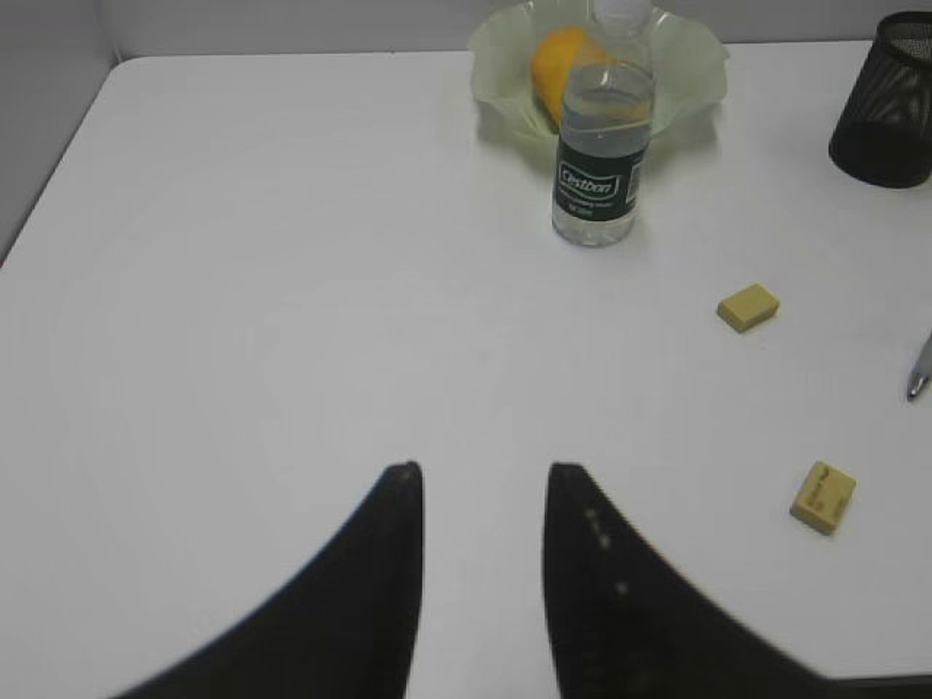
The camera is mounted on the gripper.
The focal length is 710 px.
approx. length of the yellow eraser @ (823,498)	3.3 cm
